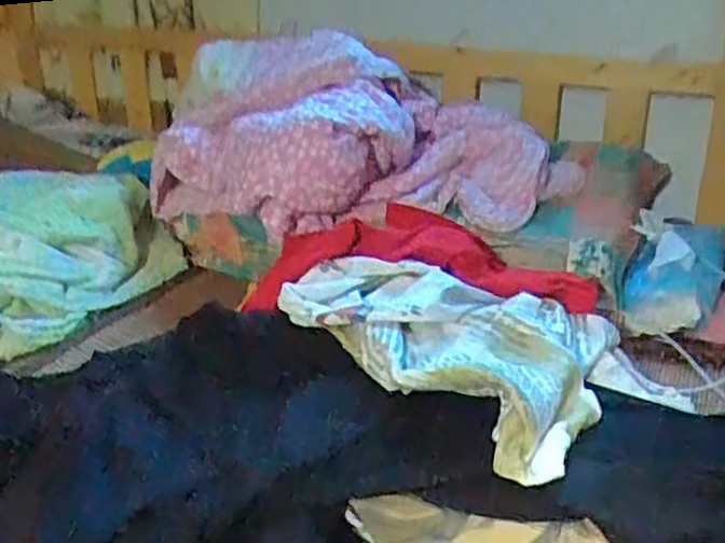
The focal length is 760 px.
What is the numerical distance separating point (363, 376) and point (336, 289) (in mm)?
110

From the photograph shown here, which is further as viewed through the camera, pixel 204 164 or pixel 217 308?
pixel 204 164

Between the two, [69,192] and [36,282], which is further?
[69,192]

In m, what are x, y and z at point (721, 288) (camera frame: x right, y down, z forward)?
(0.388, 0.018, 0.825)

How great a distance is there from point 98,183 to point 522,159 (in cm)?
55.5

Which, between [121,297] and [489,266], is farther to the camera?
[121,297]

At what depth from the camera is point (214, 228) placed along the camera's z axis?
1.034m

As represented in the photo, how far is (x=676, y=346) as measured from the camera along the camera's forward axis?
0.816m

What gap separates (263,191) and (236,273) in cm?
18.0

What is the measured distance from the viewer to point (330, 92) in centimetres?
99.1

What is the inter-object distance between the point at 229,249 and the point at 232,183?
0.338 ft

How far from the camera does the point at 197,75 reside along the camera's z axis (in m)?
1.079

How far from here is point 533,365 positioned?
0.572 m

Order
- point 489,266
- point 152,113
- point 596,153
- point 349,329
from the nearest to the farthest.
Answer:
1. point 349,329
2. point 489,266
3. point 596,153
4. point 152,113

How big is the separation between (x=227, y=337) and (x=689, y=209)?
1.007m

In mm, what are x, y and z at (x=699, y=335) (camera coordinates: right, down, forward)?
(362, 69, 820)

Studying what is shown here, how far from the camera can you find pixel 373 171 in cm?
93.6

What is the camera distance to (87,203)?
0.984 metres

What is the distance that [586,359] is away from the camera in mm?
647

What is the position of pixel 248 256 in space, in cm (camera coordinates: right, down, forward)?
(-15.2, -1.9, 101.7)

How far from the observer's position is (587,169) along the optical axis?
0.927 m

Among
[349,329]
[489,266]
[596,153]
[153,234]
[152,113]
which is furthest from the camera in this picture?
[152,113]

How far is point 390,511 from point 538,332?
201 millimetres
